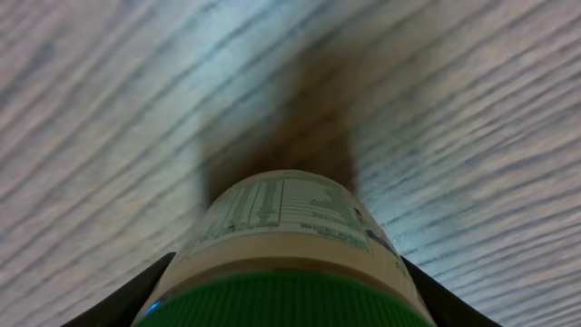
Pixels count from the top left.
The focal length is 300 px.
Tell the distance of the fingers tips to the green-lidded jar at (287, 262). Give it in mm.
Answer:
about 38 mm
